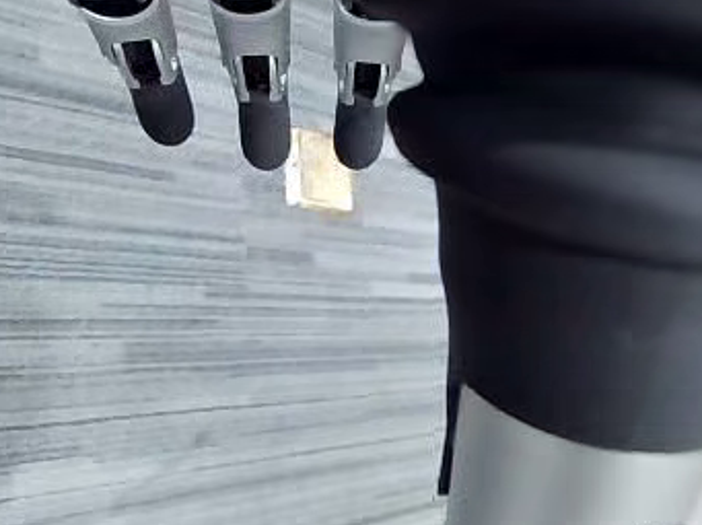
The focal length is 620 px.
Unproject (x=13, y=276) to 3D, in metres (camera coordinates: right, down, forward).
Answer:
(-0.304, 0.012, 0.583)

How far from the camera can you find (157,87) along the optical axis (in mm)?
158

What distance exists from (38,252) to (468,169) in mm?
612

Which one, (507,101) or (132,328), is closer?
(507,101)

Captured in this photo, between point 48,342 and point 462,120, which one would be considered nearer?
point 462,120

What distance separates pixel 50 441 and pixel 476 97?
0.626 meters

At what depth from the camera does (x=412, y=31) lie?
0.070 m

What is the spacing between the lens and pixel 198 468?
67.1 cm

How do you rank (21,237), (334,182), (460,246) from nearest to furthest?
1. (460,246)
2. (21,237)
3. (334,182)

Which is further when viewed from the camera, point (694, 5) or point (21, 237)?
point (21, 237)

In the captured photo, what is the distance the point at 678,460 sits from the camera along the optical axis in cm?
6.9

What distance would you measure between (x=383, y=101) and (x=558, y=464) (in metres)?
0.112

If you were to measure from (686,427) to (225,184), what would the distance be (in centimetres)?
68.7

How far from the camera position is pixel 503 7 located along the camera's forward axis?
5.7 cm

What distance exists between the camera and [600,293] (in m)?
0.062

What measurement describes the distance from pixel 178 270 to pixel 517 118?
64.8cm

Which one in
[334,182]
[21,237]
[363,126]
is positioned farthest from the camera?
[334,182]

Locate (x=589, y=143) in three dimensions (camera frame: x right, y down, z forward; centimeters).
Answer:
(2.2, -1.1, 5.7)

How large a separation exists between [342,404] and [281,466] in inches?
4.12

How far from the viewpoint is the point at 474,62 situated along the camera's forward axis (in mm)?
64

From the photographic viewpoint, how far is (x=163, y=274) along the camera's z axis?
2.185 ft

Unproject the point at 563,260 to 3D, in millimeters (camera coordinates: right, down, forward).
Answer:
(22, 0, 63)

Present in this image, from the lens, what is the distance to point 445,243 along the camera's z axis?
0.255 feet
